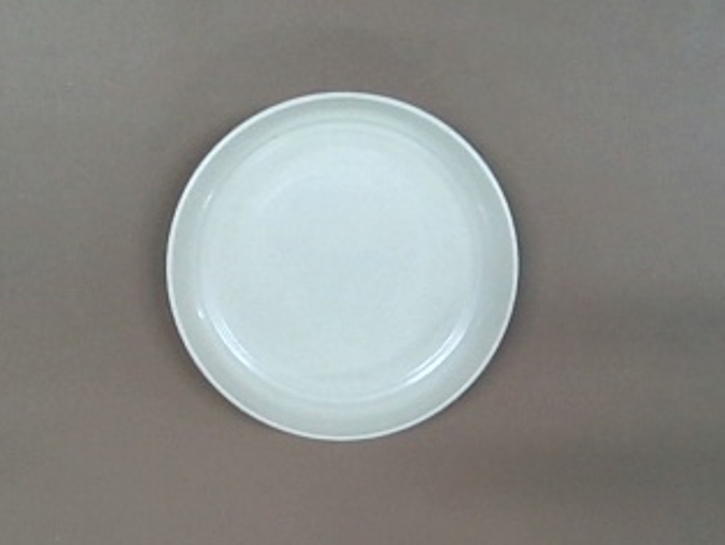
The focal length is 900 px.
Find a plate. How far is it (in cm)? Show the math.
Location: (340, 234)
Opposite edges: (167, 266), (516, 266)
Apparent span = 516 − 167 = 349 px
True span ≈ 19.7 cm
Distance = focal length × true span / apparent span = 900 × 19.7 / 349 = 50.8 cm
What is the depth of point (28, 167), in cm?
51.2
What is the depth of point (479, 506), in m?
0.571
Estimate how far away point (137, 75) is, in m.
0.497
